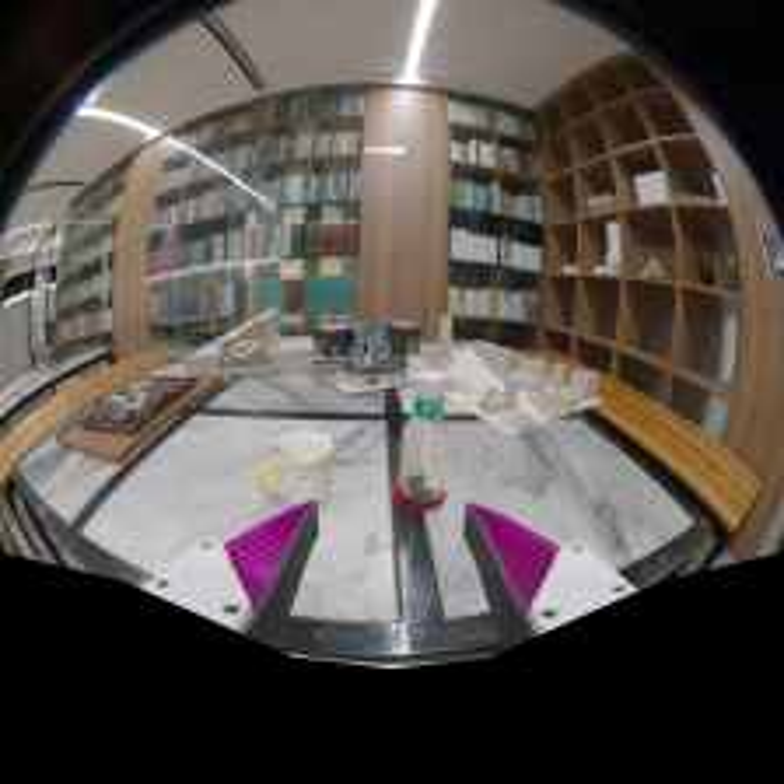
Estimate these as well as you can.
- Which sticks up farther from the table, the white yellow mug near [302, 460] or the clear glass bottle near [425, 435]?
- The clear glass bottle.
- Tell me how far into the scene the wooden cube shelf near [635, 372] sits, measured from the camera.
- 179.3 cm.
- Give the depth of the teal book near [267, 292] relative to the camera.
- 243.7 cm.
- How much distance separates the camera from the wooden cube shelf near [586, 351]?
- 216.4 cm.
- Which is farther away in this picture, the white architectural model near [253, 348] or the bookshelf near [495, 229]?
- The bookshelf.
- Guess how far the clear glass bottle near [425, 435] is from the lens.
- 41.9 cm.
